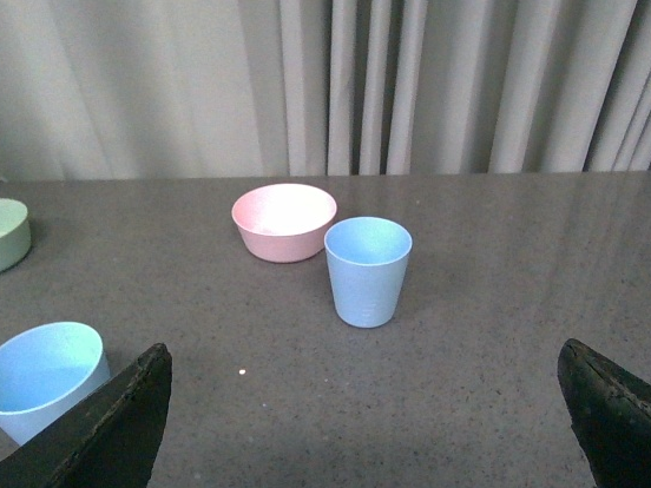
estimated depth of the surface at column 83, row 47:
24.7 inches
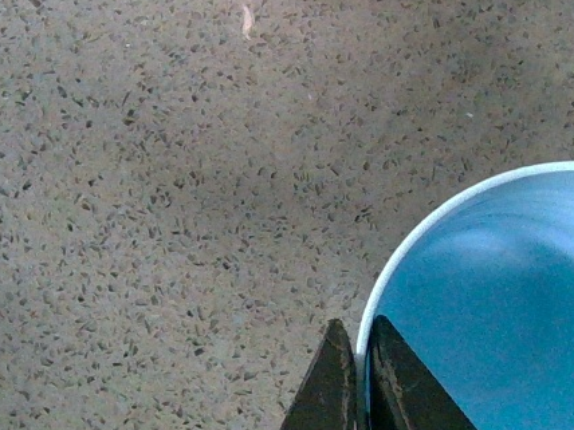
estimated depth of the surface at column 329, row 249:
6.7 inches
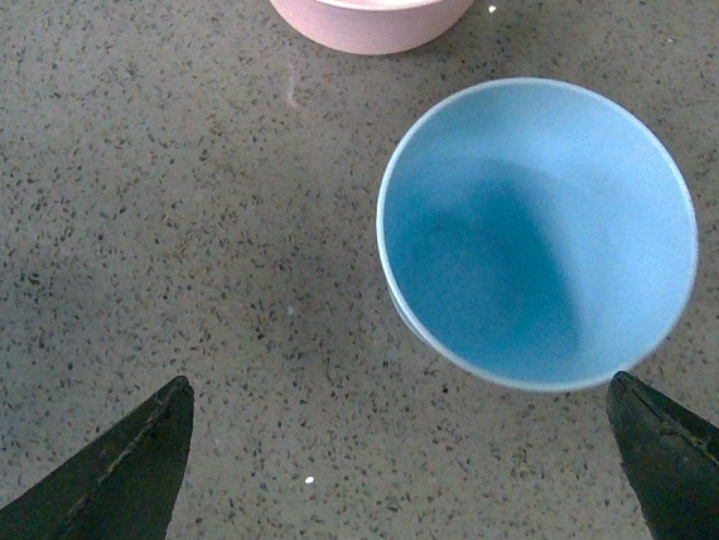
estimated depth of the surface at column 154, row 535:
3.3 inches
